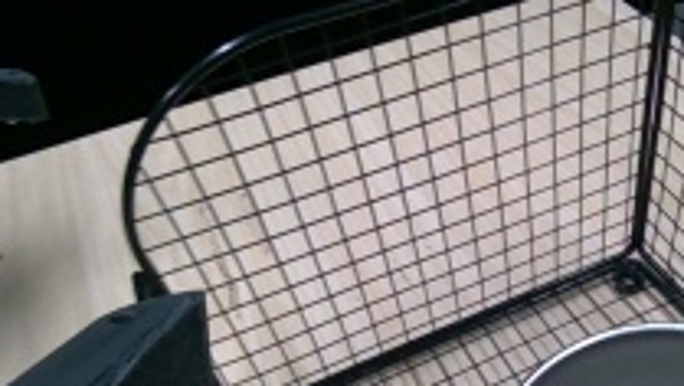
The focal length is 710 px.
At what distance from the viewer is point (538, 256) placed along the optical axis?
34.3cm

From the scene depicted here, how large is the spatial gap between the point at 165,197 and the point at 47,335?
0.104 metres

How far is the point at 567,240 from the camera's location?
35.1 centimetres

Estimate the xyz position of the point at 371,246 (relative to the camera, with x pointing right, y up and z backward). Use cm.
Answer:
(1.6, -2.8, -37.6)

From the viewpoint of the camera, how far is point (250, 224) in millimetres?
411

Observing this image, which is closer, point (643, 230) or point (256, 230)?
point (643, 230)

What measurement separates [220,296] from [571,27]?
0.315 m

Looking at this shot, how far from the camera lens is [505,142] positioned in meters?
0.420

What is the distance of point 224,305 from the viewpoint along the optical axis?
36.7 centimetres

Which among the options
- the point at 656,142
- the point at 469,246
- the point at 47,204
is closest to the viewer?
the point at 656,142

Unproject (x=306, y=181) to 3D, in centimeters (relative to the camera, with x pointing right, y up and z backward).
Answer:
(-1.9, 0.6, -43.1)

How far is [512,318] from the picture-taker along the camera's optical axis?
31.8cm

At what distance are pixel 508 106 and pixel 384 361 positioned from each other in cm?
20.9

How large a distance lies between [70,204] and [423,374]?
254mm

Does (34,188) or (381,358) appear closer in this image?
(381,358)

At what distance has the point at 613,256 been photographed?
330 millimetres

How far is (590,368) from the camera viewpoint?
16.5cm

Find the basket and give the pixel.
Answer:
(433, 201)
